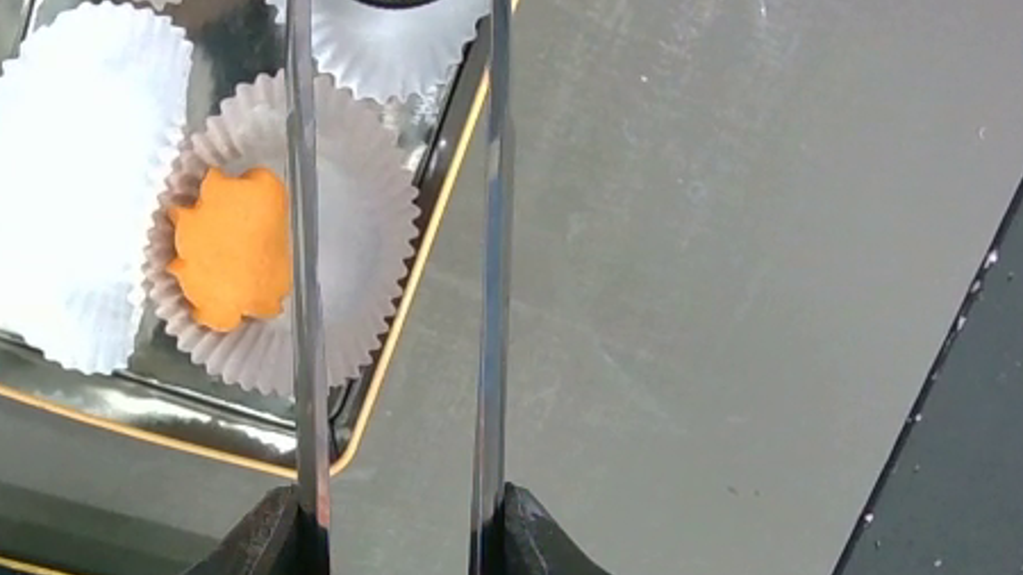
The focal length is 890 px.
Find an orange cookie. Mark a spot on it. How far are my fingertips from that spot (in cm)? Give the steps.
Where the fingertips would meet: at (401, 511), depth ≈ 14.9 cm
Orange cookie: at (230, 269), depth ≈ 23.0 cm
Ahead = object depth − fingertip depth = 23.0 − 14.9 = 8.1 cm
Right of the fingertips ≈ -4.4 cm
Down from the fingertips ≈ -5.2 cm
Distance = √(ahead² + right² + down²) = √(8.1² + (-4.4)² + (-5.2)²) = 10.6 cm
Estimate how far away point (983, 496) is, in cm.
30.2
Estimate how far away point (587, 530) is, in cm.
29.0
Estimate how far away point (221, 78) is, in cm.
22.7
